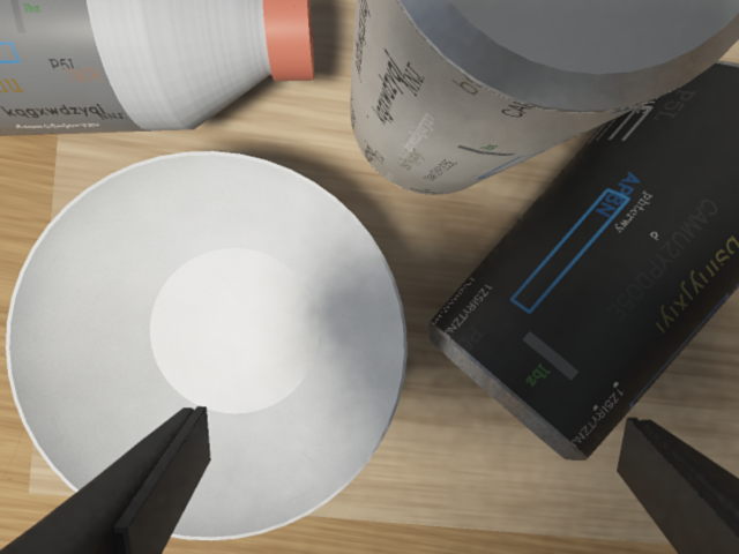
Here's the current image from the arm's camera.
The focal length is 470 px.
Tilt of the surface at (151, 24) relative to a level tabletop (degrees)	36 degrees
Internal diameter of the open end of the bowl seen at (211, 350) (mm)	123 mm
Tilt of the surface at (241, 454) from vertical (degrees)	45 degrees
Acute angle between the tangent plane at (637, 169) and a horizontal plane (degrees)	46 degrees
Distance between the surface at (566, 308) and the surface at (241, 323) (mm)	117 mm
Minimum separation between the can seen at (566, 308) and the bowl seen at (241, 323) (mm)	9 mm
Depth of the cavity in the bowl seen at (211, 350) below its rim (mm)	34 mm
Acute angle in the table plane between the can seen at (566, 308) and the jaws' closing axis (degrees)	50 degrees
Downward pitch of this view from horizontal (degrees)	85 degrees
